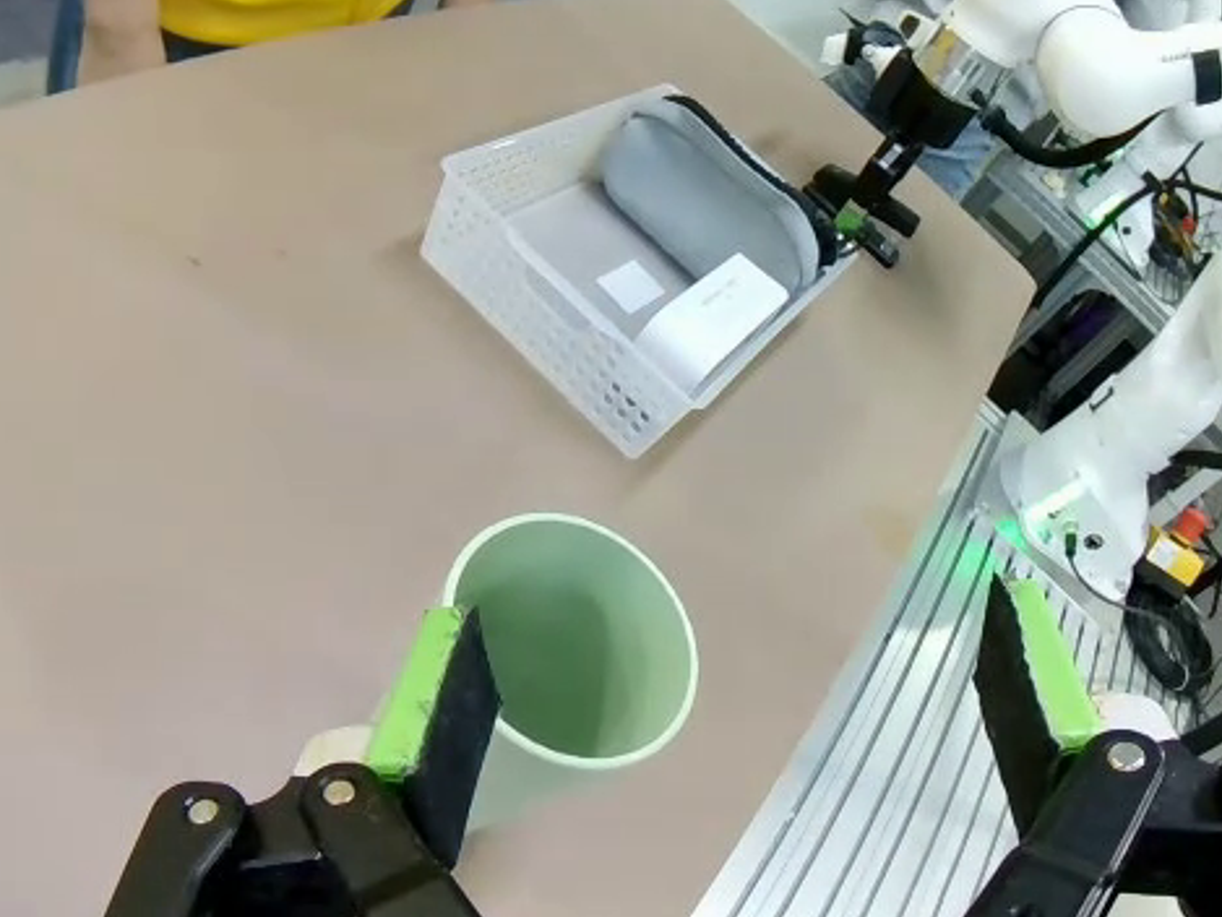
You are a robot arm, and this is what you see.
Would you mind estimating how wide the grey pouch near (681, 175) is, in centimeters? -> 10
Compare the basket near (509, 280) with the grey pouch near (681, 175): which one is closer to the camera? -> basket
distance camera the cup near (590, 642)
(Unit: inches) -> 14
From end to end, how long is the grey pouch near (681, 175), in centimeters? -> 18
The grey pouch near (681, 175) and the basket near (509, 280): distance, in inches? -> 8
